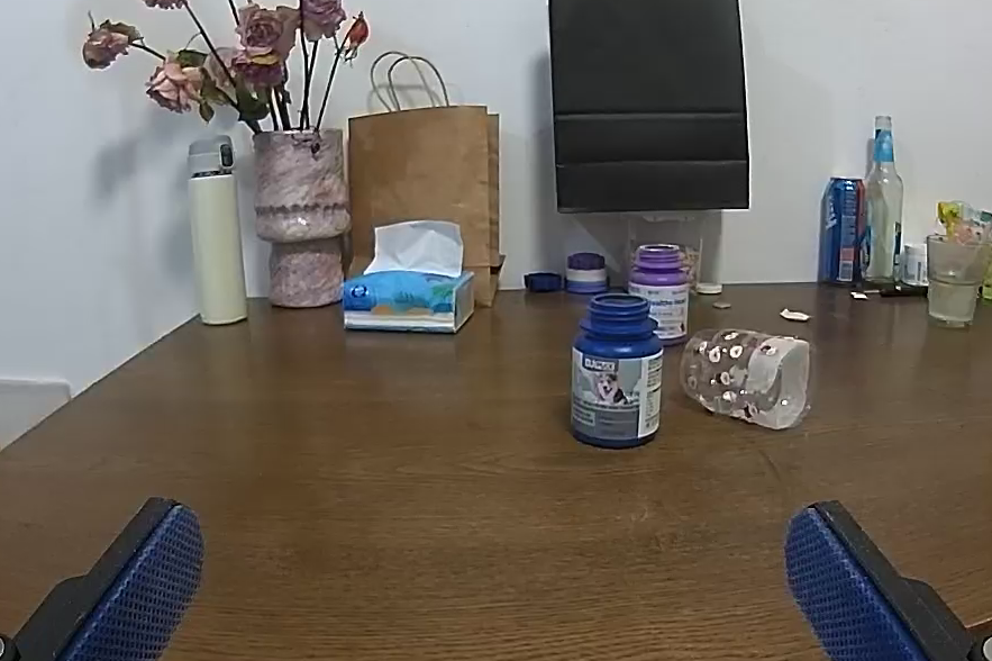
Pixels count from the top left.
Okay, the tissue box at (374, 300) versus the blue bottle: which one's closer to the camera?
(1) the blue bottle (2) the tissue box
1
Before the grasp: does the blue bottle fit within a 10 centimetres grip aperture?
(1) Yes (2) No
1
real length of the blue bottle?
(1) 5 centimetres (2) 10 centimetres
2
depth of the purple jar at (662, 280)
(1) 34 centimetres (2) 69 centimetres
2
